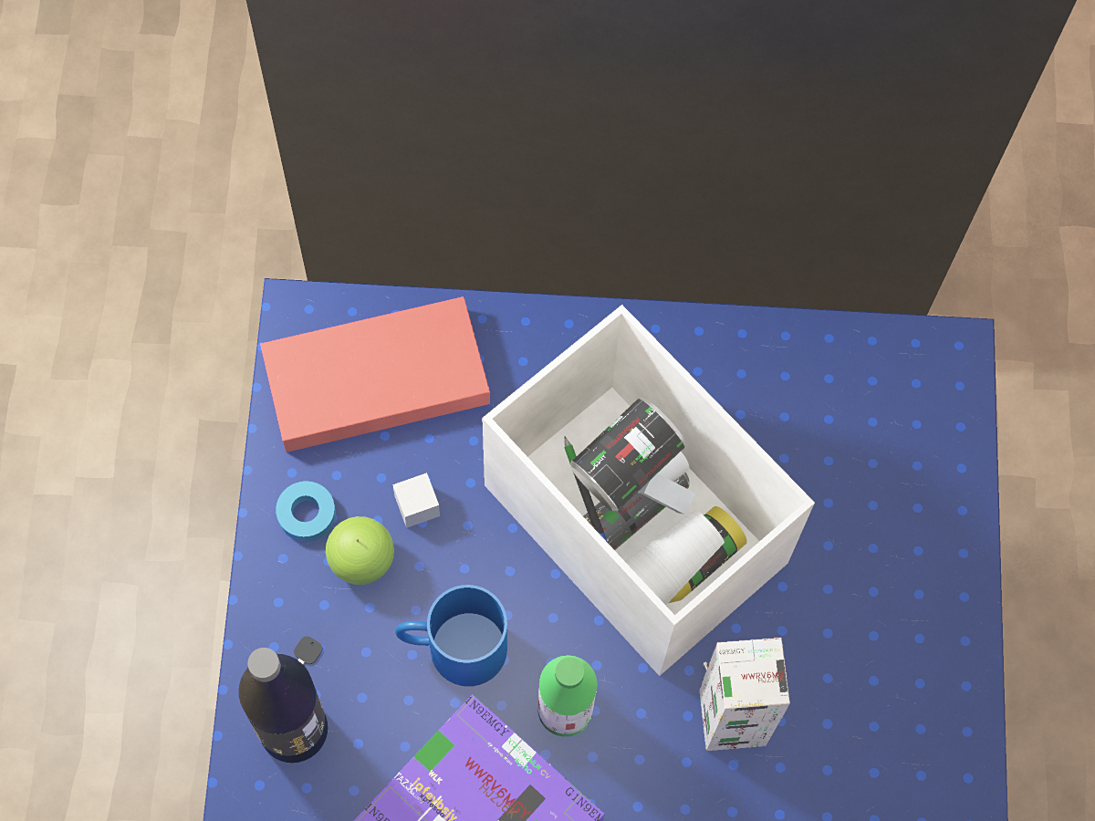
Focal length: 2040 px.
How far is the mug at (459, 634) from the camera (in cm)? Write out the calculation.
Physical size ~ 9.9 cm
Edge pixels: (434, 664), (494, 595)
Apparent size = sqrt((494 - 434)**2 + (664 - 595)**2) = 91 px
Distance from the camera = focal length * physical size / apparent size = 2040 * 9.9 / 91 = 221.9 cm
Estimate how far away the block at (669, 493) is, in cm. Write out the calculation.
Physical size ~ 5.3 cm
Edge pixels: (648, 482), (689, 504)
Apparent size = sqrt((689 - 648)**2 + (504 - 482)**2) = 47 px
Distance from the camera = focal length * physical size / apparent size = 2040 * 5.3 / 47 = 230.0 cm
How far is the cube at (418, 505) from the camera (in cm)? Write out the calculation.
Physical size ~ 5.1 cm
Edge pixels: (409, 479), (424, 521)
Apparent size = sqrt((424 - 409)**2 + (521 - 479)**2) = 45 px
Distance from the camera = focal length * physical size / apparent size = 2040 * 5.1 / 45 = 231.2 cm
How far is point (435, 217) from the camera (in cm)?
274.9
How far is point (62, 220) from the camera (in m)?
3.25
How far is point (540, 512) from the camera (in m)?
2.23
